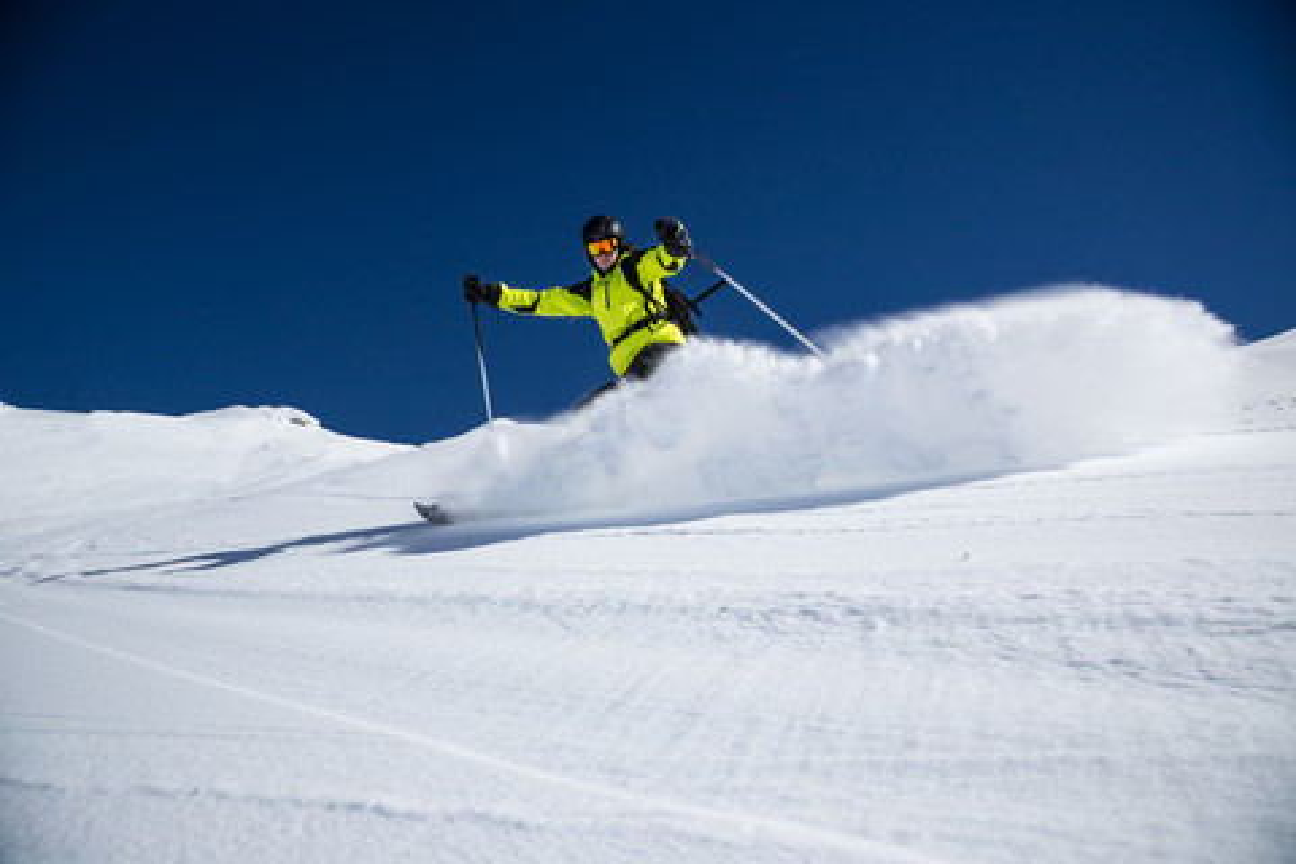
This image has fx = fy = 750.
Depth-wise, of the person skiing and pixel (884, 390), the nearer is pixel (884, 390).
Pixel (687, 379) sits 3.71 metres from the camera.
The z-distance from the camera to the ski pole at (760, 303) is 4.48 metres.
From the lens, pixel (1030, 379) is about 3.32 metres away.
In this image, the depth of pixel (676, 460) is roughly 3.61 metres.
